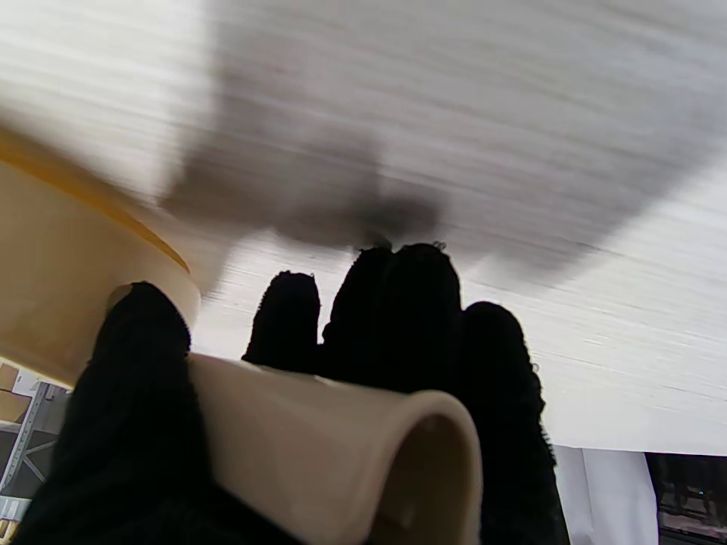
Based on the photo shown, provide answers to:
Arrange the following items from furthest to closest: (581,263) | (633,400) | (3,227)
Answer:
1. (633,400)
2. (581,263)
3. (3,227)

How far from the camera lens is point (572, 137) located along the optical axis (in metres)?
0.08

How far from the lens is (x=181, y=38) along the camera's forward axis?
0.07 metres

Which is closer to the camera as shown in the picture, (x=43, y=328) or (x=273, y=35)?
(x=273, y=35)

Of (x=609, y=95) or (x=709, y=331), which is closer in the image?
(x=609, y=95)

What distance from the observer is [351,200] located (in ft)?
0.35

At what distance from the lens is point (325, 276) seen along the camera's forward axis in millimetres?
159

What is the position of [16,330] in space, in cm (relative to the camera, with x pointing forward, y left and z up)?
(9.3, 8.4, -1.4)

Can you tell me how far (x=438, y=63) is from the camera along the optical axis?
0.219 feet

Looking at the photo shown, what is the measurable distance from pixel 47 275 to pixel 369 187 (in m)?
0.08

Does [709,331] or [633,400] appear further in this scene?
[633,400]

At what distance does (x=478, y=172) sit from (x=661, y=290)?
0.08 m

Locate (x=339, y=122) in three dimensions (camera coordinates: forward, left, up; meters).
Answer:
(0.082, 0.005, 0.030)

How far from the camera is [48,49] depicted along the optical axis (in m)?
0.07

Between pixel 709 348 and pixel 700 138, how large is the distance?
0.404 ft

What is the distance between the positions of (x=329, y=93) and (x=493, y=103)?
0.03 metres

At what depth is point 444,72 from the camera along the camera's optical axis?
6.8 cm

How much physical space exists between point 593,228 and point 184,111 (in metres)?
0.10

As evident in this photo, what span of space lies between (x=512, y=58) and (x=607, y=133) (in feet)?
0.08

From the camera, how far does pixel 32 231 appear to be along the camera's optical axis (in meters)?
0.10

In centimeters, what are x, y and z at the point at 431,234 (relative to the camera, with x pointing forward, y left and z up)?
(11.6, -1.8, 1.1)

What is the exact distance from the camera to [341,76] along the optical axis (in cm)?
7.2

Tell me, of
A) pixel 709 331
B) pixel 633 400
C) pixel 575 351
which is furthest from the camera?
pixel 633 400
